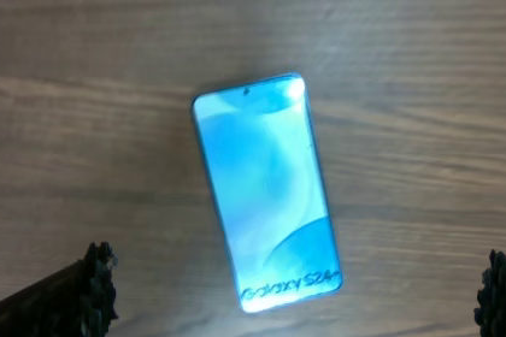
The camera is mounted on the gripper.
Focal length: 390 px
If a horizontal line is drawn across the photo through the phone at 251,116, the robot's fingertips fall below it.
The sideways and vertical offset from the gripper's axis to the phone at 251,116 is 0.03 m left and 0.03 m down.
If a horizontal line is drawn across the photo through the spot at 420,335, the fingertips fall above it.
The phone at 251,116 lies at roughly 0.26 m from the camera.
